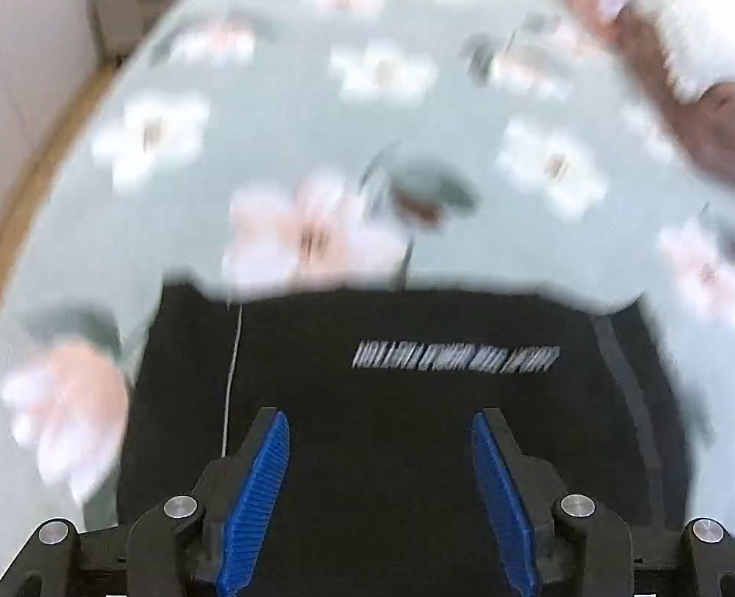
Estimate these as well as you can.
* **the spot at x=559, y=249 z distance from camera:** 56.2 centimeters
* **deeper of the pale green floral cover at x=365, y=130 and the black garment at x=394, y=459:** The pale green floral cover
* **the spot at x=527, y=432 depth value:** 34.8 centimeters
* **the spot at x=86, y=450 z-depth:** 35.9 centimeters
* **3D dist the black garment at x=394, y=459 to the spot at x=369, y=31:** 80.6 centimeters
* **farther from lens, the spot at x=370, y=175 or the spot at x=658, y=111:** The spot at x=658, y=111
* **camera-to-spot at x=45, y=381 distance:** 38.5 centimeters
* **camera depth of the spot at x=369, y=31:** 79.6 centimeters
